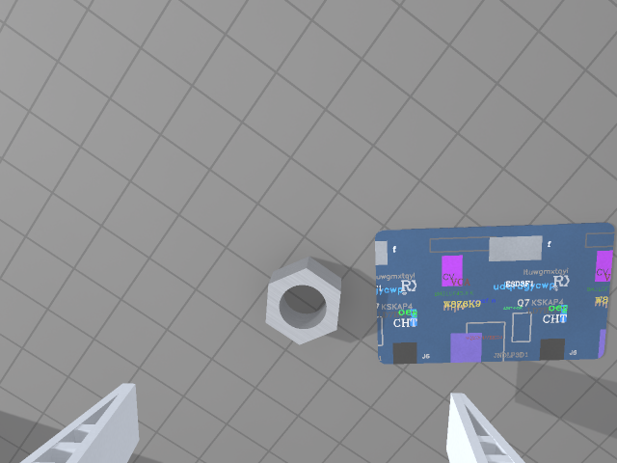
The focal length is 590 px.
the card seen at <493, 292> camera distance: 0.215 m
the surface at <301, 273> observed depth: 0.205 m
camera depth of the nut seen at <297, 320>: 0.217 m
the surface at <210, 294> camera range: 0.224 m
